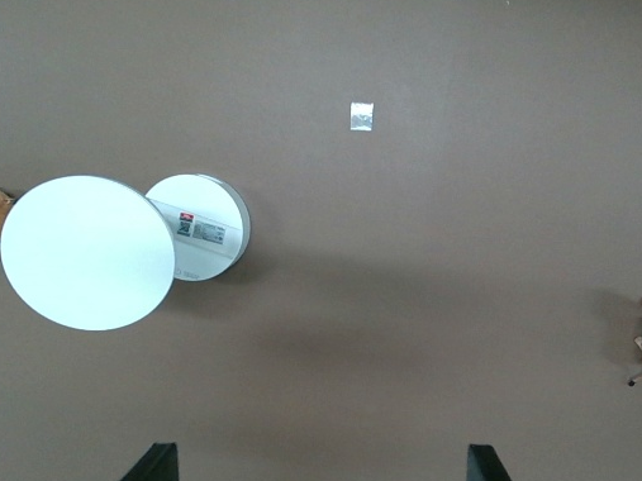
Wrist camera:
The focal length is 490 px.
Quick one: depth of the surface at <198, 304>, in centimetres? roughly 59.4 cm
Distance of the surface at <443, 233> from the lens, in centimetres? roughly 56.1 cm
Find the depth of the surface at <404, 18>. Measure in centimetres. roughly 53.3 cm
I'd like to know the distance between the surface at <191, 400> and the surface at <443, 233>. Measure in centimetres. roughly 37.1 cm
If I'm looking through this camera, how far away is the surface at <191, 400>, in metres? roughly 0.612 m
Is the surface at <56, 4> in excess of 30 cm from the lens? yes
